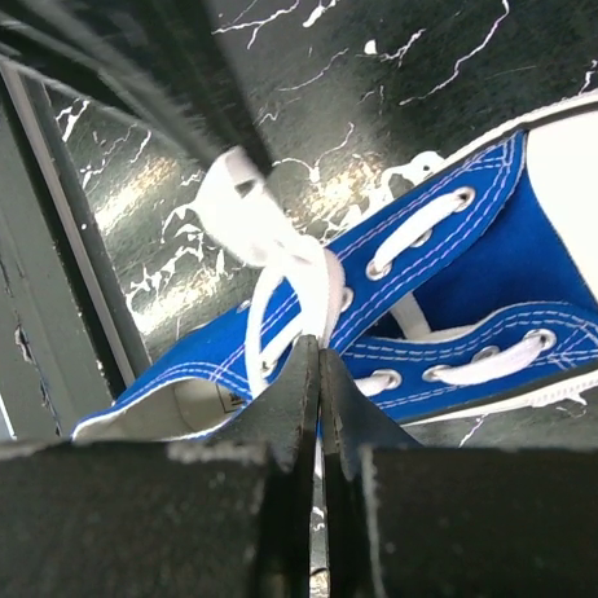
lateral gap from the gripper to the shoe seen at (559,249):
right: 6.9cm
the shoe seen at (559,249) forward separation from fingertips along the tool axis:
2.1cm
